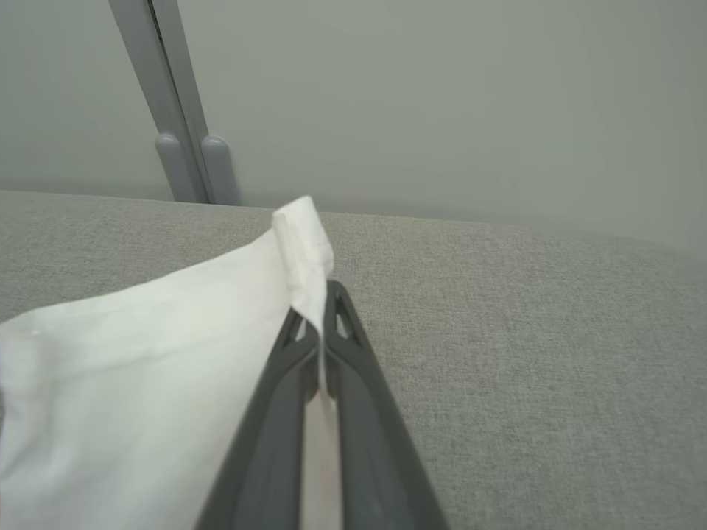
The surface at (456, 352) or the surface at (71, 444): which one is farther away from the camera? surface at (456, 352)
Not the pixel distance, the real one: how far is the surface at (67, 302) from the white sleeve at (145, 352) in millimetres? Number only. 62
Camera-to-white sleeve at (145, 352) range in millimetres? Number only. 187
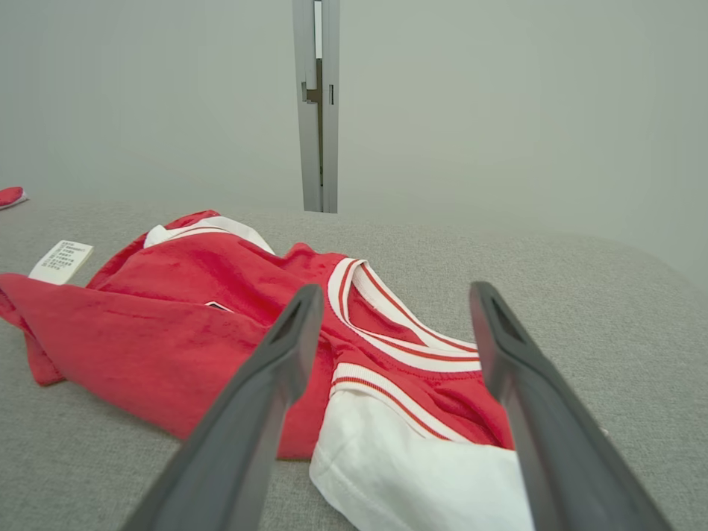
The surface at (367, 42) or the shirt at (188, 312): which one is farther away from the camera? surface at (367, 42)
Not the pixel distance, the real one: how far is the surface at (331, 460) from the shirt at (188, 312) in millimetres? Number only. 121
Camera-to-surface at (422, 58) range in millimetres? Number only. 660
